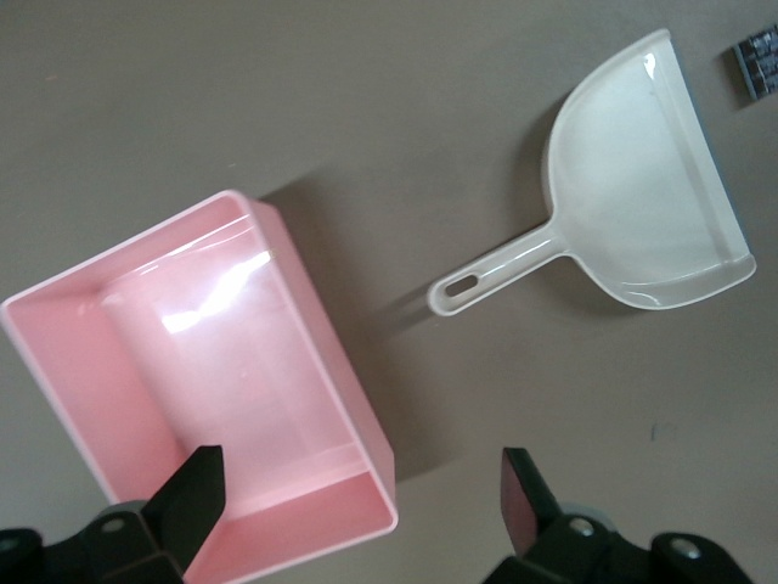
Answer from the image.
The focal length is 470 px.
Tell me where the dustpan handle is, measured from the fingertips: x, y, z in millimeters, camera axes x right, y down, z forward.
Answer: 113, -90, 290
